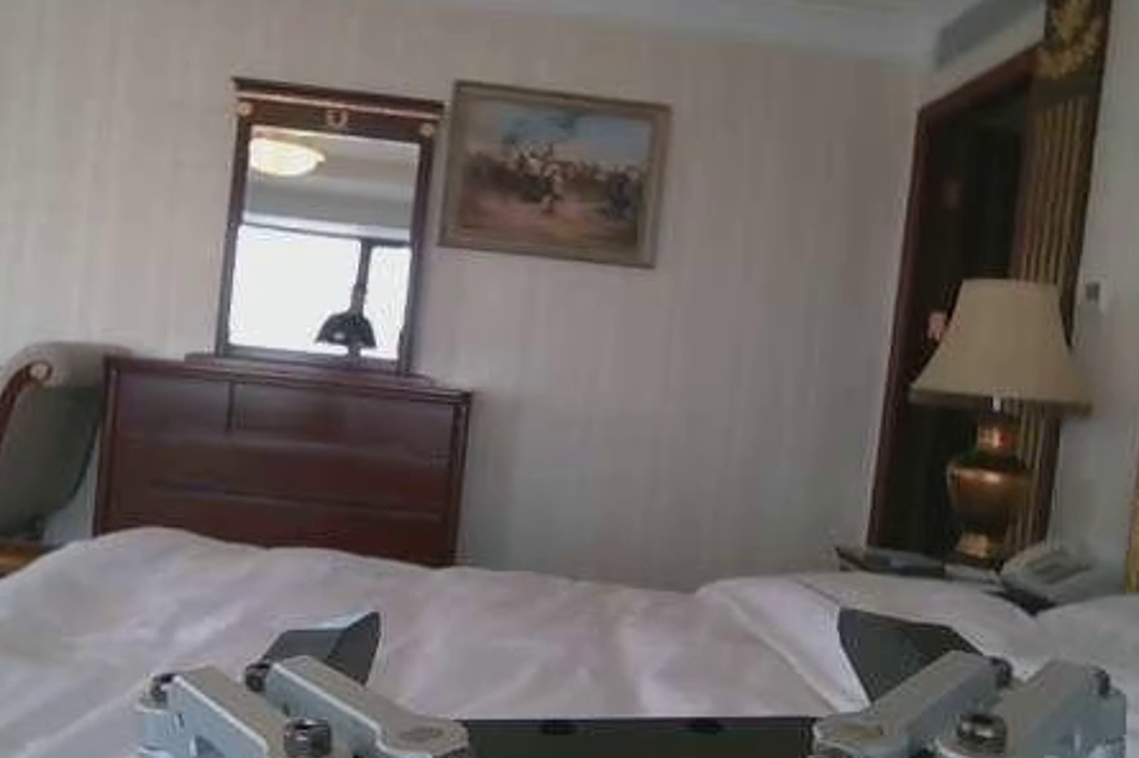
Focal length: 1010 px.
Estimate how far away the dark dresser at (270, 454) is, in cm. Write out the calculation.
Real size ≈ 109.0 cm
Edges: (103, 438), (462, 474)
Size in pixels = √((462 - 103)² + (474 - 438)²) = 361 px
Depth = focal length · real size / size in pixels = 1010 · 109.0 / 361 = 305.0 cm
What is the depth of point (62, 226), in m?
3.432
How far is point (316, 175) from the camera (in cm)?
346.0
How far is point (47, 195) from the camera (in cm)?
342.4
